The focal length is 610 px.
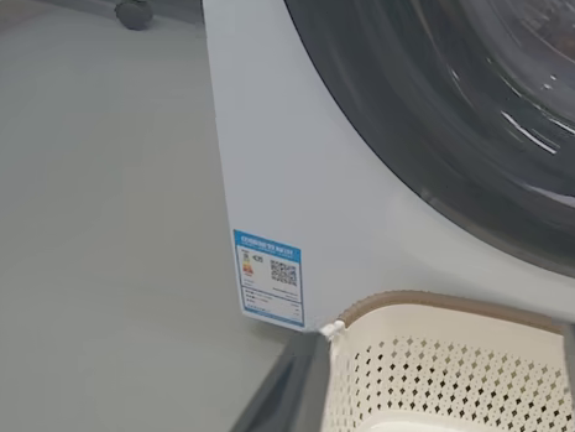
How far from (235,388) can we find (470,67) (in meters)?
0.340

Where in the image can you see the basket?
[444, 384]

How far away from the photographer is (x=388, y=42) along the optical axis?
385 mm

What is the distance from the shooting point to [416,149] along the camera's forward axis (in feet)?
1.331

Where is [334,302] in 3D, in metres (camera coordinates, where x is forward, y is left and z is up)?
(0.538, -0.042, -0.077)

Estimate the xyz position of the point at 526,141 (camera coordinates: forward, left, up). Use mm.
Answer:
(384, -157, 51)

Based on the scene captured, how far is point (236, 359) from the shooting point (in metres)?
0.572

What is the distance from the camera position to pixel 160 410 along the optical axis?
20.80 inches

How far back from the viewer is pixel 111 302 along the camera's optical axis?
0.611 meters

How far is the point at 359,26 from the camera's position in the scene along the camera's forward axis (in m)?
0.385

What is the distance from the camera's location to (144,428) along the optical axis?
0.516 m

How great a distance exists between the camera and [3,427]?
1.656 feet
